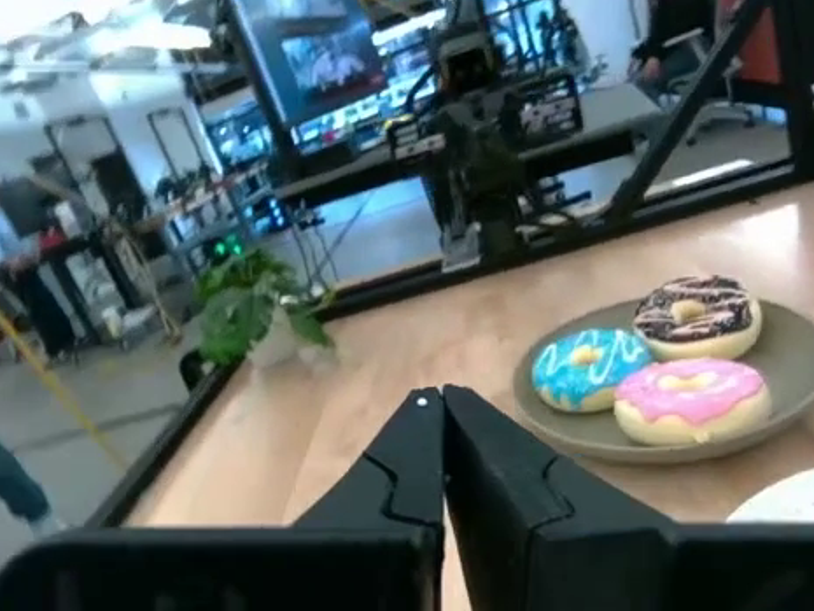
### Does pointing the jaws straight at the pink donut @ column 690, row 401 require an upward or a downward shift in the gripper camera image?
down

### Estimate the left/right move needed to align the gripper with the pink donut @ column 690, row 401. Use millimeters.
161 right

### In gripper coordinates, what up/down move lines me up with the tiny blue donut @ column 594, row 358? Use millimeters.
121 down

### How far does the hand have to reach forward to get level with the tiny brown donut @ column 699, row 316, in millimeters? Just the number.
276

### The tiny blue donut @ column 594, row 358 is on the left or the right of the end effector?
right

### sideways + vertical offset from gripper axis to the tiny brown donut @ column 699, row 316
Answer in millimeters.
213 right / 91 down

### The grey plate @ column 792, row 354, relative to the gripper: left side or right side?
right

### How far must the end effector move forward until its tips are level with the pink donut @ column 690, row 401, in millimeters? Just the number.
181

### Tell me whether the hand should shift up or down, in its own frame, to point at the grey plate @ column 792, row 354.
down

